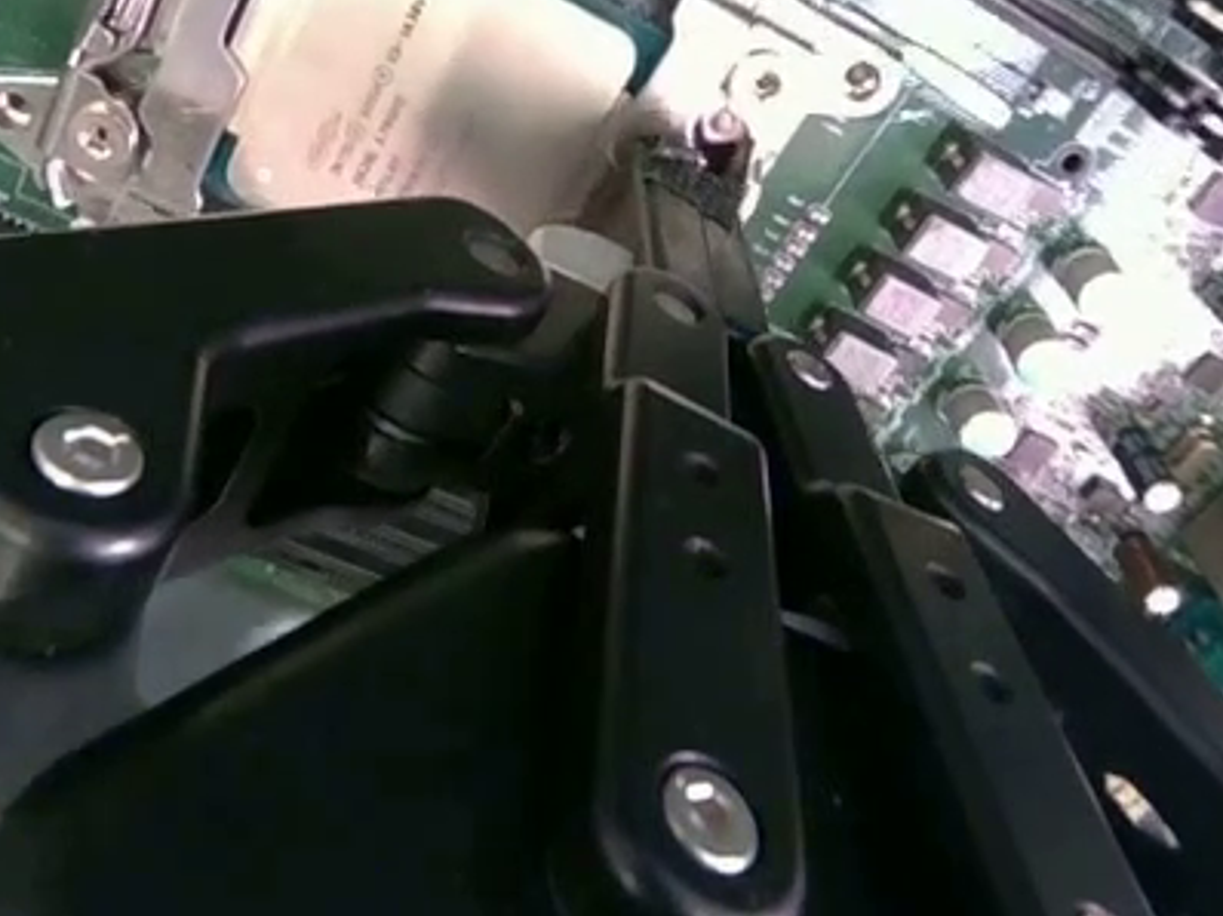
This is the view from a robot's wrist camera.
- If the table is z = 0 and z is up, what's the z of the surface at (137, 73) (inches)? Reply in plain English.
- It's 0.0 inches up.
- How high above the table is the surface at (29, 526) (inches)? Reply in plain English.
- Its height is 3.5 inches.
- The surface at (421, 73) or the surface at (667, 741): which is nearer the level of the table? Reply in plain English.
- It's the surface at (421, 73).
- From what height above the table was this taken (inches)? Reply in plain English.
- It's 5.5 inches up.
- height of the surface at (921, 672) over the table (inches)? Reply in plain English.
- Its height is 3.2 inches.
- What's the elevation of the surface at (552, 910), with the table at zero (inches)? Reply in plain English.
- Its height is 4.0 inches.
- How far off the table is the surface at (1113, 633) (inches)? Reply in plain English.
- Its height is 2.5 inches.
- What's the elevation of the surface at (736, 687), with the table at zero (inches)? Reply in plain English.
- It's 3.5 inches up.
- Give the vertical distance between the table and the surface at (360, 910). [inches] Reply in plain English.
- It's 4.1 inches up.
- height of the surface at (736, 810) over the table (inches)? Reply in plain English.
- It's 3.8 inches up.
